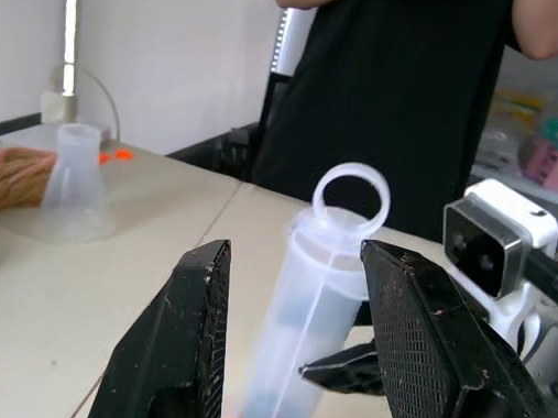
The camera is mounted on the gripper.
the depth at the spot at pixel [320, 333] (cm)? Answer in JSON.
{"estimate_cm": 19}

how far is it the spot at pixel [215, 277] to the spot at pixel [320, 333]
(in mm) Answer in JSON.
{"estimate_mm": 122}

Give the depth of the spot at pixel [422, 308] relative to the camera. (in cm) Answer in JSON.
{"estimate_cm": 7}

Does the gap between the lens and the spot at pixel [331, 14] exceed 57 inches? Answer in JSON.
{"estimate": false}

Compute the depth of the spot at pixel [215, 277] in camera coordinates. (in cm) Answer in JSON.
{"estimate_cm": 8}

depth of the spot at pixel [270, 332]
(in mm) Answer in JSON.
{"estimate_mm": 203}

